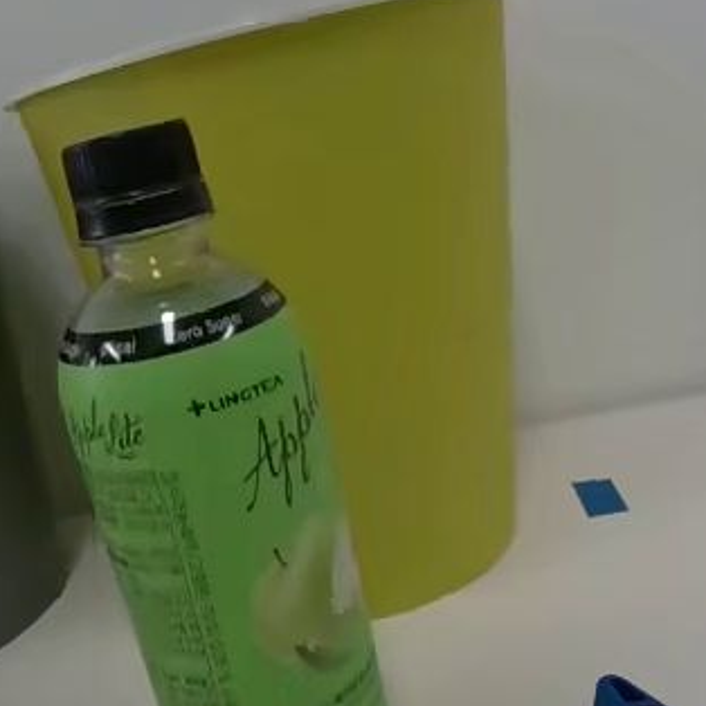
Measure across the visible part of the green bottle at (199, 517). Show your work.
Physical size ≈ 5.9 cm
Edge pixels: (103, 542), (336, 484)
Size in the image = sqrt((336 - 103)^2 + (542 - 484)^2) = 240 px
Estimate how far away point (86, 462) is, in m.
0.207
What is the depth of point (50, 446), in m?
0.542
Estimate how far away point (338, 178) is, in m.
0.294
